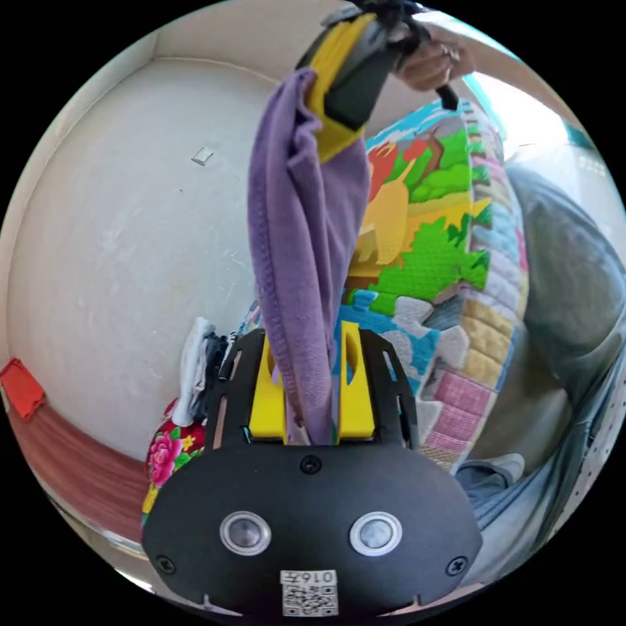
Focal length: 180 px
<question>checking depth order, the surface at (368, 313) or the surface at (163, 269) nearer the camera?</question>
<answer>The surface at (368, 313).</answer>
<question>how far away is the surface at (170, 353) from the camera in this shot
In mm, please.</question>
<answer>941 mm.</answer>
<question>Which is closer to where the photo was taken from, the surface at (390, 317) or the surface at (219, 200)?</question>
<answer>The surface at (390, 317).</answer>
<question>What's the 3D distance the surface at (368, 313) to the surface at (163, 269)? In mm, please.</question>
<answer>1155 mm.</answer>
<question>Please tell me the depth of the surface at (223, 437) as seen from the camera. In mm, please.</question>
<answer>56 mm.</answer>
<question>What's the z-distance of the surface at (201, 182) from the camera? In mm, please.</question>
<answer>812 mm.</answer>
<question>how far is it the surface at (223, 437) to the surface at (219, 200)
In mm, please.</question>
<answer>1281 mm.</answer>
